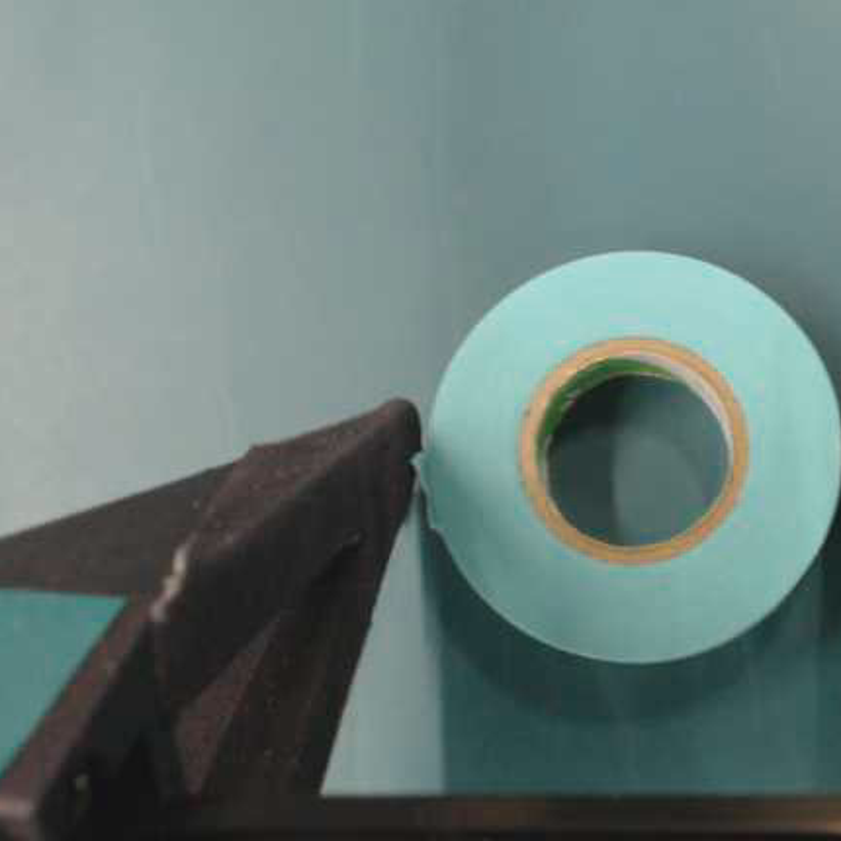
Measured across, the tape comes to 0.054m.
